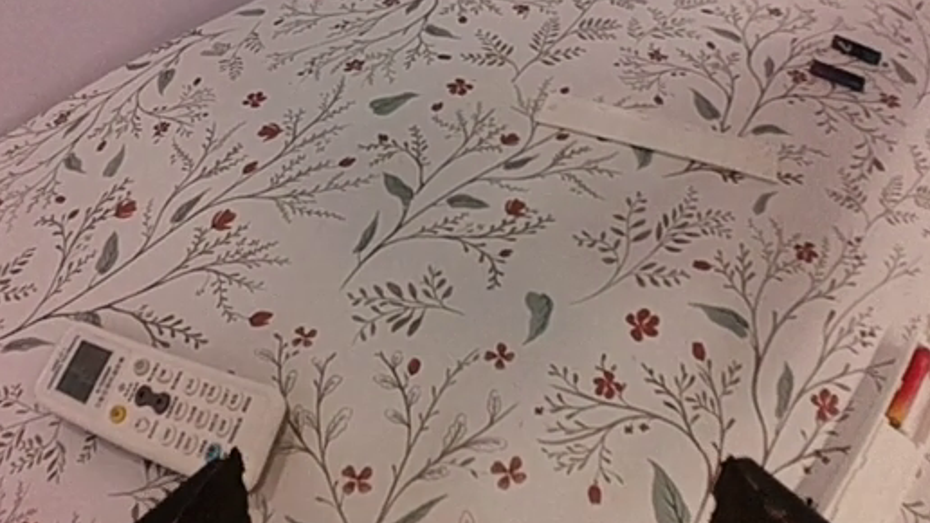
Moving straight along its axis, the tool tip reaches the level of the small white remote at pixel column 164, row 408 after 0.102 meters.
The remaining forward travel before the fingers are even with the white strip at pixel column 754, row 157 is 0.253 meters.
The lateral move that lines the hand up with the white strip at pixel column 754, row 157 is 0.163 meters to the right.
Aligning the TCP with the small white remote at pixel column 164, row 408 requires a shift to the left.
